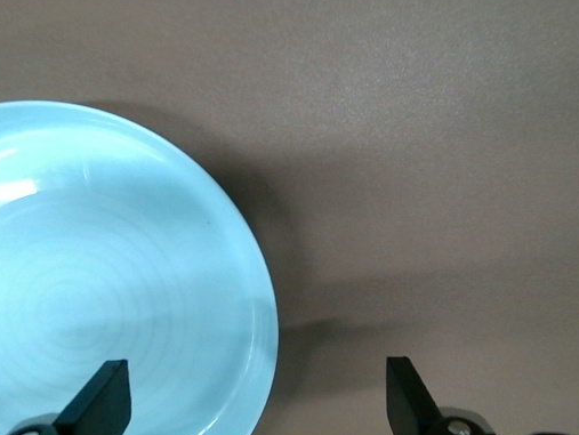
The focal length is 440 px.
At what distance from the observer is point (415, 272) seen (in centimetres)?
19.4

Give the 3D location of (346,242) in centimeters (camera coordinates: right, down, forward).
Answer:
(2.5, 1.1, 19.3)

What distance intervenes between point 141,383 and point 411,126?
0.167 metres

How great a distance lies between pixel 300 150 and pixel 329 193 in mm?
22

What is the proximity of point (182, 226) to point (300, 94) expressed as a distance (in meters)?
0.076

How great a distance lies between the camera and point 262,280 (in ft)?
0.630

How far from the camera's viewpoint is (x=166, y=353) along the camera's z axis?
0.663 feet

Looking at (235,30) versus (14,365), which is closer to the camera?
(235,30)

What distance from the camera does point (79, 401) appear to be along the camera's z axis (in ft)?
0.403

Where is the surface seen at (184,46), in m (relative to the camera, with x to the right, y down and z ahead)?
(-0.043, -0.071, 0.179)

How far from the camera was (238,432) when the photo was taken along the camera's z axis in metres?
0.196

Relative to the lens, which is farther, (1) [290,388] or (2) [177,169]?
(1) [290,388]

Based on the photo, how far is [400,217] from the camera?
190mm

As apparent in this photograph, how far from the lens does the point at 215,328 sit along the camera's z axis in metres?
0.199

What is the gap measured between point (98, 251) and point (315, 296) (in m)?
0.098

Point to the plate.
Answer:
[79, 297]

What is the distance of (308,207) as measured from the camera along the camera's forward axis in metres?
0.190
